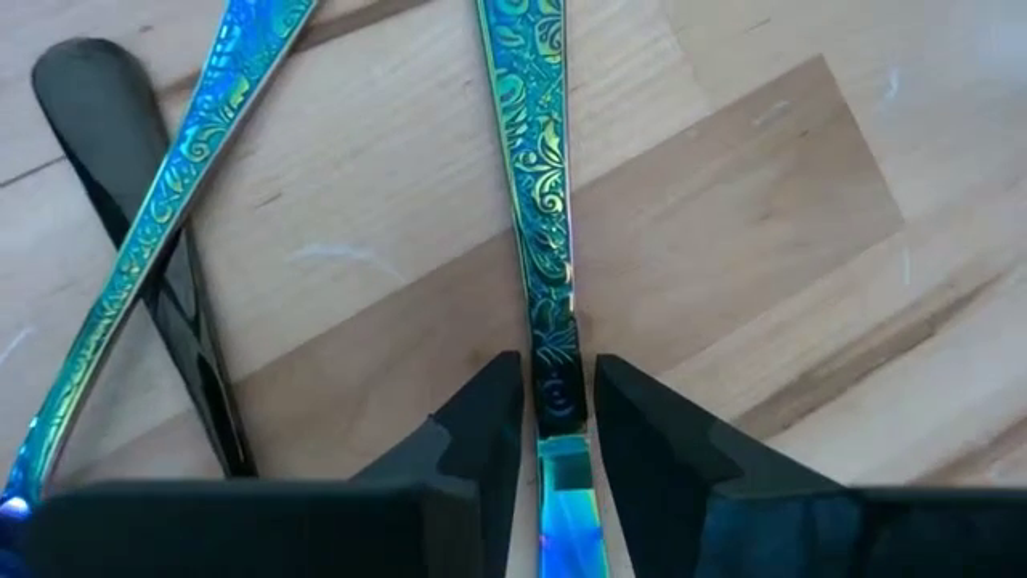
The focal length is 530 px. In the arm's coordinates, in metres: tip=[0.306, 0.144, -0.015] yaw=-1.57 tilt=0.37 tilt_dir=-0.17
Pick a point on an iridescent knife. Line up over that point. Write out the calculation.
Iridescent knife: pixel (522, 23)
Going straight down, the gripper lands at: (562, 377)
Error right in the image: about -0.009 m
Error up in the image: about 0.071 m
Image right, in the arm's axes = (cos(yaw), sin(yaw)) = (cos(-1.57), sin(-1.57)) = (0.001, -1.000)
Image up, in the arm's axes = (-sin(yaw), cos(yaw)) = (1.000, 0.001)
Move = error right * image right + error up * image up = -0.009 * (0.001, -1.000) + 0.071 * (1.000, 0.001) = (0.071, 0.009) m
Goal = tip + move = (0.306, 0.144) + (0.071, 0.009) = (0.377, 0.153) m
Distance to move = sqrt(0.071^2 + 0.009^2) = 0.072 m
Already lined up (within 0.02 m)? 0.072 >= 0.02, so no
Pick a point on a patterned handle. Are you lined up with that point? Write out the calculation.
Patterned handle: pixel (219, 114)
Going straight down, the gripper lands at: (562, 377)
Error right in the image: about -0.068 m
Error up in the image: about 0.052 m
Image right, in the arm's axes = (cos(yaw), sin(yaw)) = (cos(-1.57), sin(-1.57)) = (0.001, -1.000)
Image up, in the arm's axes = (-sin(yaw), cos(yaw)) = (1.000, 0.001)
Move = error right * image right + error up * image up = -0.068 * (0.001, -1.000) + 0.052 * (1.000, 0.001) = (0.052, 0.068) m
Goal = tip + move = (0.306, 0.144) + (0.052, 0.068) = (0.358, 0.212) m
Distance to move = sqrt(0.052^2 + 0.068^2) = 0.086 m
Lined up (within 0.02 m)? 0.086 >= 0.02, so no
